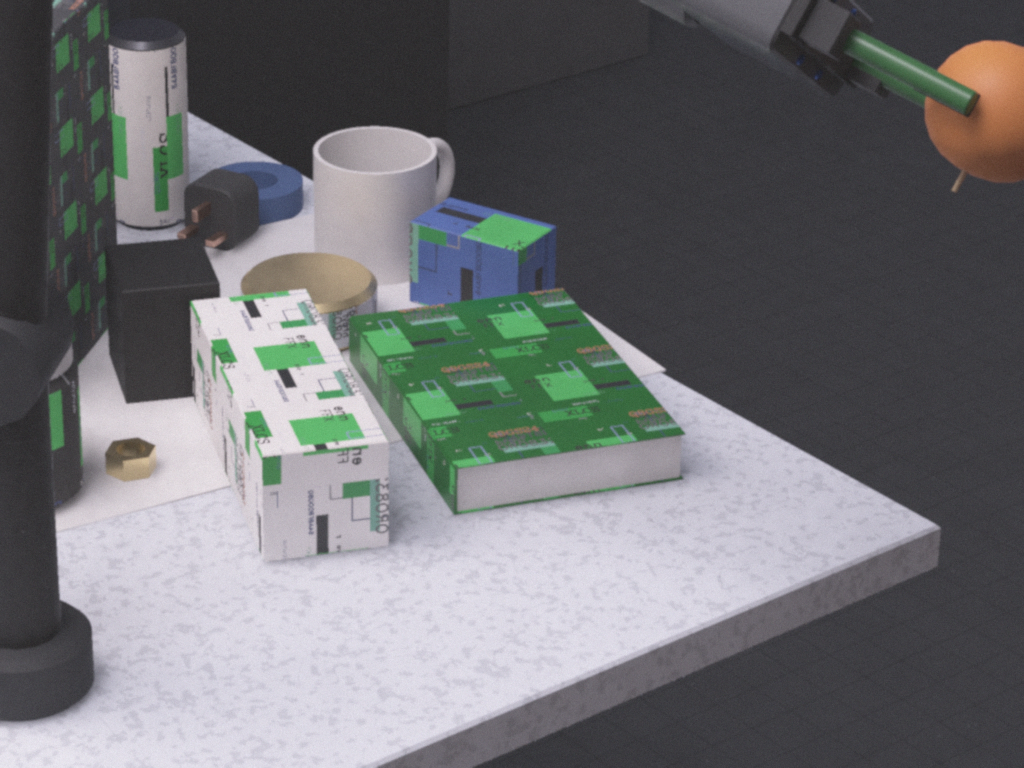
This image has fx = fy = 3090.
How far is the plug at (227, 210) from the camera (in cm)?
201.9
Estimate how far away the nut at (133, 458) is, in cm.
179.2
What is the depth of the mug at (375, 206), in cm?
198.3
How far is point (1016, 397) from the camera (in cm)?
348.9
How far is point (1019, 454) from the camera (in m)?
3.368
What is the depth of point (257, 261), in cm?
202.3
